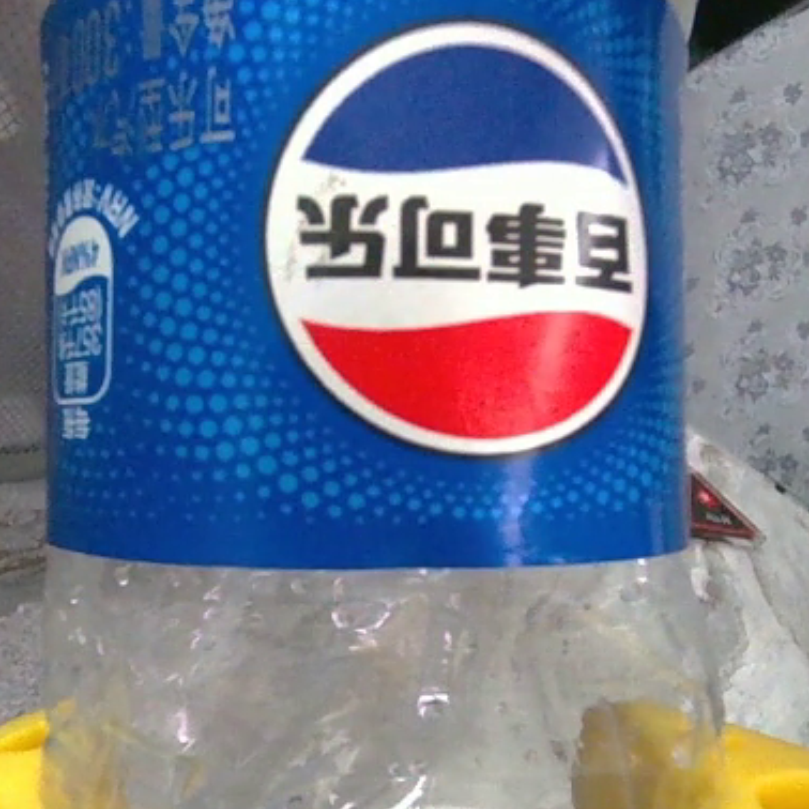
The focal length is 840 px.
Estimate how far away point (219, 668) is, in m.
0.06
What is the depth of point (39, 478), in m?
0.35
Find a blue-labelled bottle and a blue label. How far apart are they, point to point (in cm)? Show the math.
Blue-labelled bottle: at (371, 608), depth ≈ 6.1 cm
Blue label: at (367, 245), depth ≈ 6.0 cm
Gap in the image plane ≈ 2.6 cm
Depth gap = 6.1 − 6.0 = 0.1 cm
Straight-line distance = √(gap in the image plane² + depth gap²) = √(2.6² + 0.1²) = 2.6 cm
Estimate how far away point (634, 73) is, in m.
0.07
